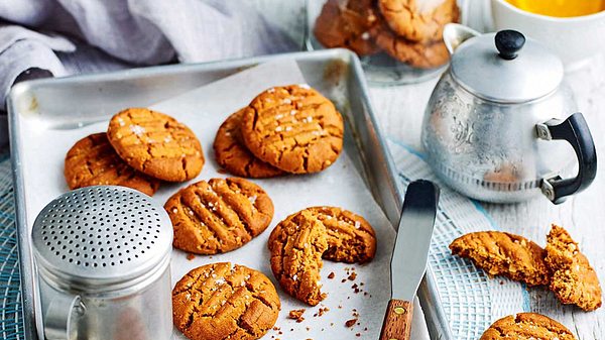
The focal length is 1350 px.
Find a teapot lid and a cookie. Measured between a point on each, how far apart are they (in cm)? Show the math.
Teapot lid: pixel (506, 68), depth ≈ 89.6 cm
Cookie: pixel (218, 215), depth ≈ 90.0 cm
Gap in the image plane ≈ 21.5 cm
Depth gap = 90.0 − 89.6 = 0.4 cm
Total distance = √(gap in the image plane² + depth gap²) = √(21.5² + 0.4²) = 21.5 cm
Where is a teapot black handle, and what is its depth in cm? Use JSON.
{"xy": [582, 152], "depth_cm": 86.8}
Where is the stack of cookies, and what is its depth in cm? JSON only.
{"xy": [135, 153], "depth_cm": 91.1}
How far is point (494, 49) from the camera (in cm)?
91.2
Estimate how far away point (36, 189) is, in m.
0.93
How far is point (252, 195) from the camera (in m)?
0.92
